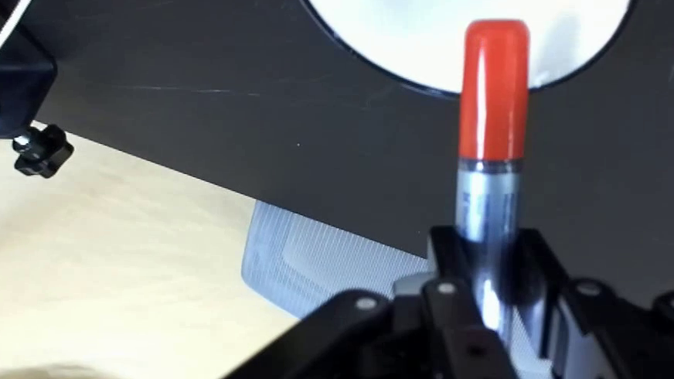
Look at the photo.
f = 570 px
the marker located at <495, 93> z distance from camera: 0.146 meters
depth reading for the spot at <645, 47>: 0.249 meters
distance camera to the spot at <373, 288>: 0.597 meters
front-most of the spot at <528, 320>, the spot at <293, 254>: The spot at <528, 320>
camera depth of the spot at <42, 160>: 0.511 meters
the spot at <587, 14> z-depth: 0.138 meters
